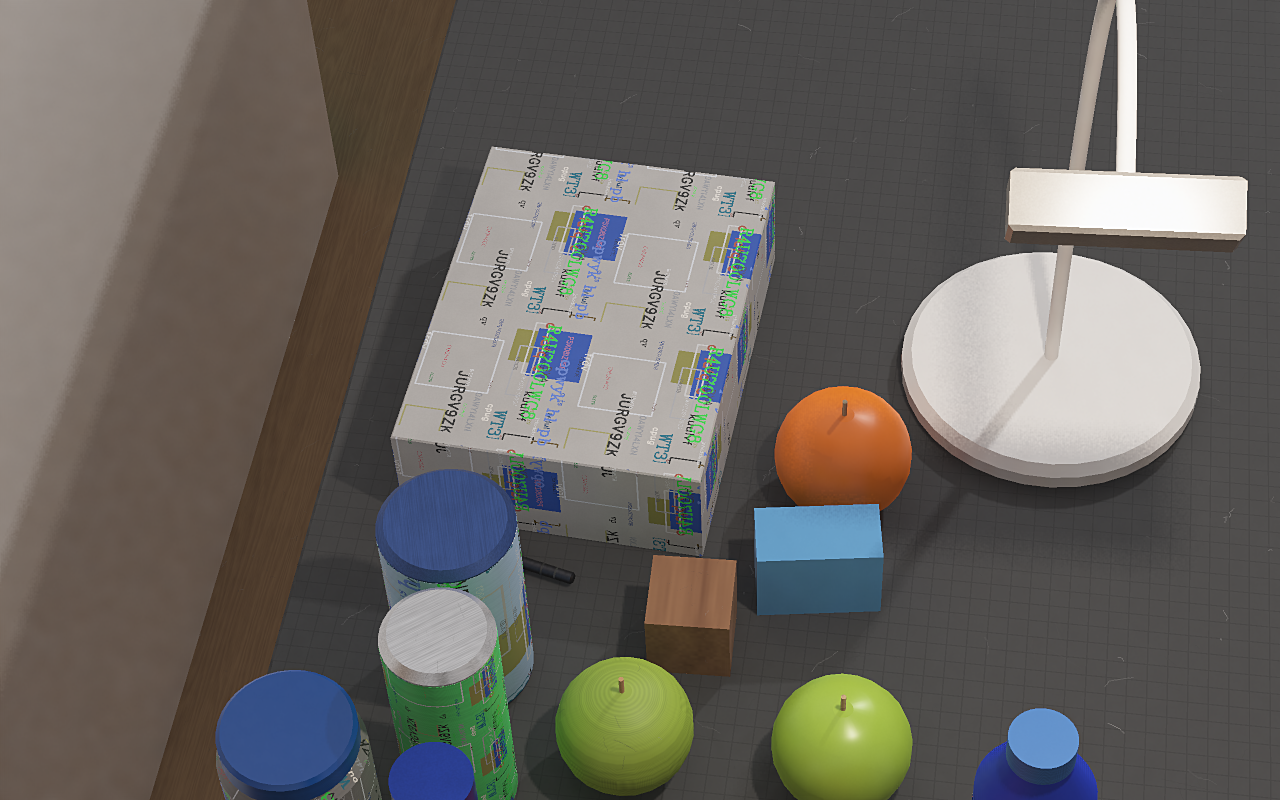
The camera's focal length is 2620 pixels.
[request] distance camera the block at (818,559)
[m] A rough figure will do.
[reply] 1.3 meters
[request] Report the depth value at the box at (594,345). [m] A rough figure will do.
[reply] 1.4 meters
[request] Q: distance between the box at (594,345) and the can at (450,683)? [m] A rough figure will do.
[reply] 0.3 meters
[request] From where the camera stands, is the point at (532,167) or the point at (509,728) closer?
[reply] the point at (509,728)
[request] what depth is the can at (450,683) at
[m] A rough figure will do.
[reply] 1.1 meters
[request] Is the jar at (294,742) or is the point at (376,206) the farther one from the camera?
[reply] the point at (376,206)
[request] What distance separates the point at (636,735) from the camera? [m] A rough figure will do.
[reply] 1.2 meters
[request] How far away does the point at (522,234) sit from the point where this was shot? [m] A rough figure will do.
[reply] 1.4 meters
